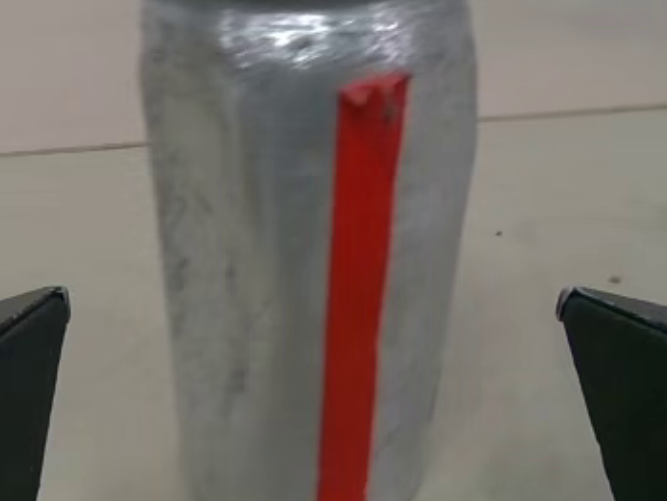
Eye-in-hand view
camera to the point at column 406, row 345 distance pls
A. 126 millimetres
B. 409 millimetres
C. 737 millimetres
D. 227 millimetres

A

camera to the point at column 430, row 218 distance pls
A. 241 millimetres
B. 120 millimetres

B

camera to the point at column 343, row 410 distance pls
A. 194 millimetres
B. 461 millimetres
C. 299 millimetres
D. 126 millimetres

D

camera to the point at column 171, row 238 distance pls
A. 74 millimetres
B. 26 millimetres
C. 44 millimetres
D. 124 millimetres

D

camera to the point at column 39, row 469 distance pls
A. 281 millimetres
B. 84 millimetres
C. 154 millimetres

B

